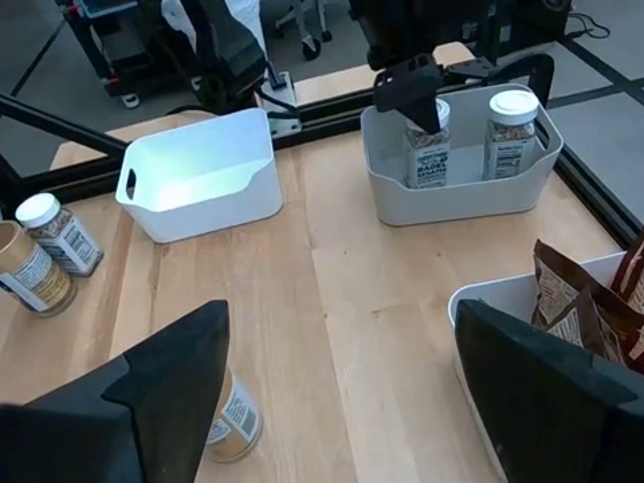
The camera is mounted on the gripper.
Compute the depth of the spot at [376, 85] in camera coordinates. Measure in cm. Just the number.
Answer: 37.7
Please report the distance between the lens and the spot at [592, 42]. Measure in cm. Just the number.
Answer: 228.5
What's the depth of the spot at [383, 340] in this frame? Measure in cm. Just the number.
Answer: 41.3
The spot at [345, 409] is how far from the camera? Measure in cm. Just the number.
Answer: 37.4
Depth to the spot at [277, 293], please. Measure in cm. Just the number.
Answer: 47.1
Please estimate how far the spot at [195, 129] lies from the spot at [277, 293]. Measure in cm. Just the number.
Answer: 26.5
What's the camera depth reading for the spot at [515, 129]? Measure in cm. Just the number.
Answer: 44.0
